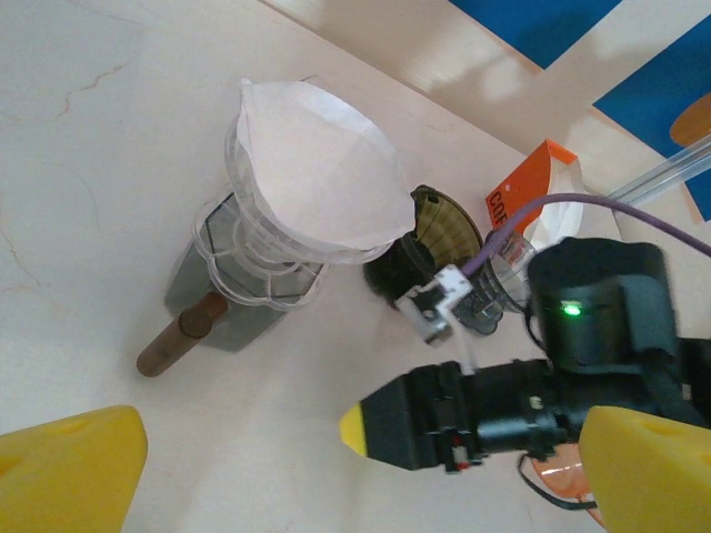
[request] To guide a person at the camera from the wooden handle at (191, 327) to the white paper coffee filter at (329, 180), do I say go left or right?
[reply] right
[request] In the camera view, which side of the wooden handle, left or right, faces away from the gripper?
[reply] left
